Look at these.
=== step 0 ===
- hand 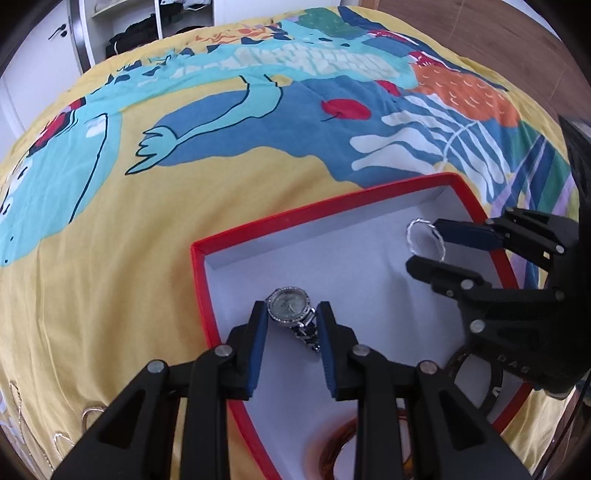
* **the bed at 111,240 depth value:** 5.3 inches.
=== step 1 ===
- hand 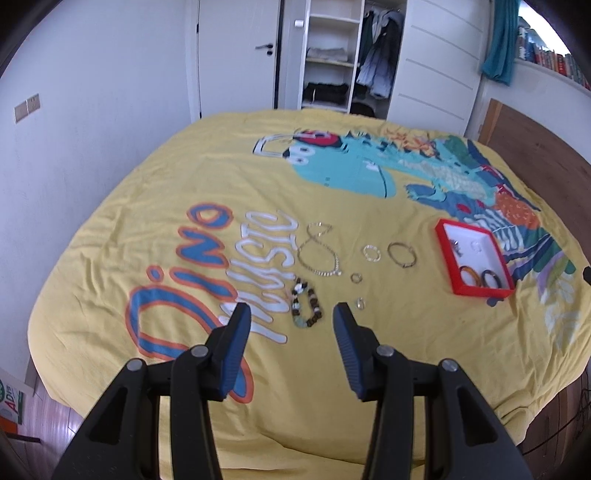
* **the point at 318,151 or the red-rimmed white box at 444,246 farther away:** The point at 318,151.
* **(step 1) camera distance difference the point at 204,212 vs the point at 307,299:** 4.7 inches.
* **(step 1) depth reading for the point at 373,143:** 33.3 inches.
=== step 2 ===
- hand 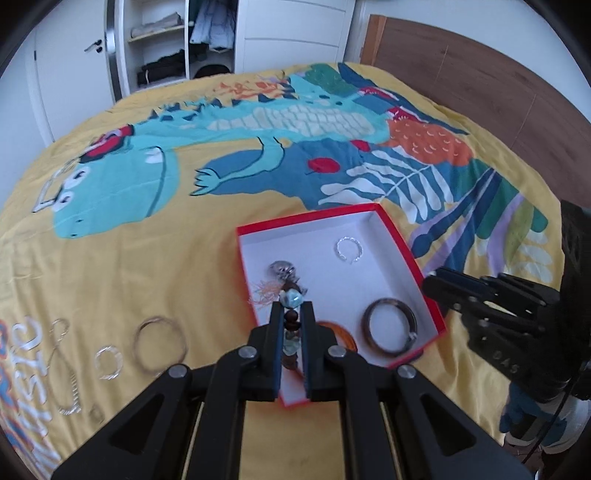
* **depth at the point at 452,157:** 16.7 inches.
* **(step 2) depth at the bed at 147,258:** 10.3 inches.
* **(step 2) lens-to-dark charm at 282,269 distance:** 10.7 inches.
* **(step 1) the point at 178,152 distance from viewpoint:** 28.7 inches.
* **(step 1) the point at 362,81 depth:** 49.1 inches.
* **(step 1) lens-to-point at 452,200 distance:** 24.5 inches.
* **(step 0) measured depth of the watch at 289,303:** 4.8 inches.
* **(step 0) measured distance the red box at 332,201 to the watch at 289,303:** 2.4 inches.
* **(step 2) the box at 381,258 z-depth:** 11.8 inches.
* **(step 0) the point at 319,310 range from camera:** 4.3 inches.
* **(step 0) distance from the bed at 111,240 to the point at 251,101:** 8.1 inches.
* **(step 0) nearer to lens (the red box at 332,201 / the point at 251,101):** The red box at 332,201.
